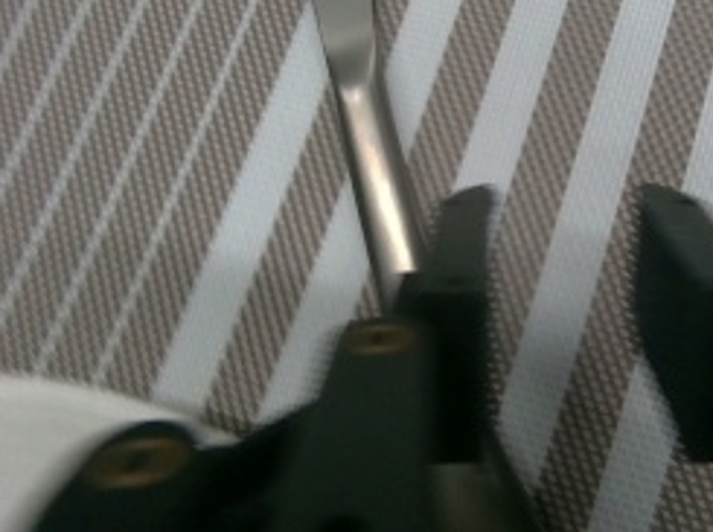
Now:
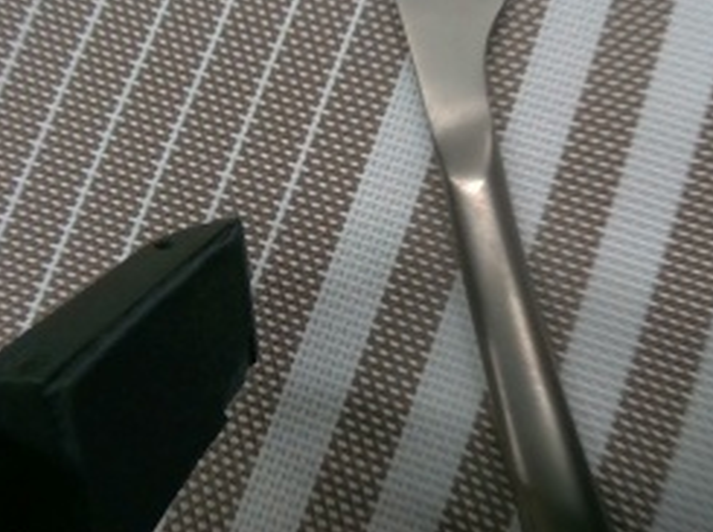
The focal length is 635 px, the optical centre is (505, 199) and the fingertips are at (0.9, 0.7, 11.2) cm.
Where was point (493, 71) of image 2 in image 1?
[379, 8]
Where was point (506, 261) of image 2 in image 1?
[384, 152]
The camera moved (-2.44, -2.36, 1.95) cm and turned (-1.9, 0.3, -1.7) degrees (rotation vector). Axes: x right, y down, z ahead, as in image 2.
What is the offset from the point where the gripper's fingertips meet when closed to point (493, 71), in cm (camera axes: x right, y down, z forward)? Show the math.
In image 1: (379, 8)
Lens distortion: small
Without the rotation = (379, 8) rotated by (1.9, -0.3, 1.7) degrees = (380, -19)
Parallax in x = 380 - 493 = -113 px
Pixels from centre = 380 - 505 = -125 px
Depth = (focal length * move right - pixels from centre * move ahead) / parallax = (635 * (-2.44) - (-125) * 1.95) / (-113) = (-1549.4 - (-243.75)) / (-113) = -1305.65 / (-113) = 11.6 cm
Right of the camera = (x - centre x) * depth / focal length = (493 - 505) * 11.6 / 635 = -0.2 cm
Down from the camera = (y - centre y) * depth / focal length = (71 - 199) * 11.6 / 635 = -2.3 cm
Offset = (right, down, depth) - fingertips = (-0.2, -2.3, 11.6) - (0.9, 0.7, 11.2) = (-1.1, -3.0, 0.4) cm
Between the fingers? no
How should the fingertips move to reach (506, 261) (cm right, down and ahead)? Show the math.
In image 1: (384, 152)
Lens distortion: small
Without the rotation = (384, 152) rotated by (1.9, -0.3, 1.7) degrees = (382, 127)
Parallax in y = 127 - 261 = -134 px
Pixels from centre = 127 - 199 = -72 px
Depth = (focal length * move down - pixels from centre * move ahead) / parallax = (635 * (-2.36) - (-72) * 1.95) / (-134) = (-1498.6 - (-140.4)) / (-134) = -1358.2 / (-134) = 10.1 cm
Right of the camera = (x - centre x) * depth / focal length = (506 - 505) * 10.1 / 635 = 0.0 cm
Down from the camera = (y - centre y) * depth / focal length = (261 - 199) * 10.1 / 635 = 1.0 cm
Offset = (right, down, depth) - fingertips = (0.0, 1.0, 10.1) - (0.9, 0.7, 11.2) = (-0.9, 0.3, -1.1) cm
Between the fingers? yes
